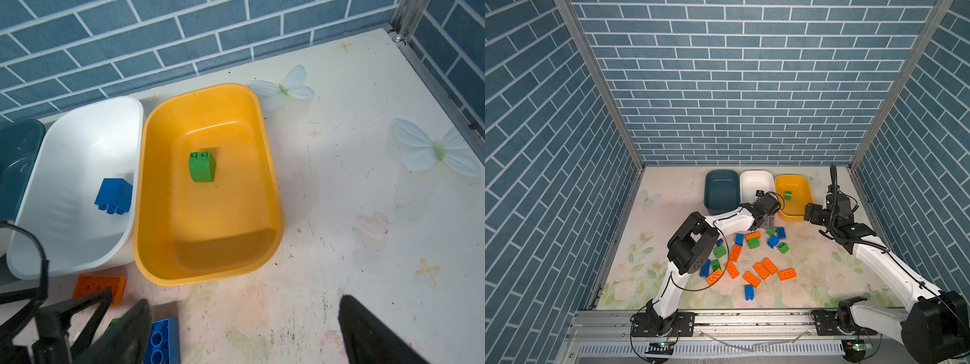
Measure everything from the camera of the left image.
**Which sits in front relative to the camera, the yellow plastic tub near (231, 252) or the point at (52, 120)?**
The closer one is the yellow plastic tub near (231, 252).

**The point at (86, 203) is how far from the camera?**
It's about 13 inches away.

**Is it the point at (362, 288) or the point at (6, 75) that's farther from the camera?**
That would be the point at (6, 75).

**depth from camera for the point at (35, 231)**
11 inches or so.

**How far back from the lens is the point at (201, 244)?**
11 inches.

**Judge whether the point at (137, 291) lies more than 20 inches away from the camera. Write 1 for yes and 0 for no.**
0

